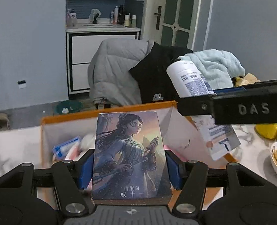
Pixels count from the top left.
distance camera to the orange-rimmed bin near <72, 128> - 0.34m
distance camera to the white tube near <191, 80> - 0.18m
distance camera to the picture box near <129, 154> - 0.13m
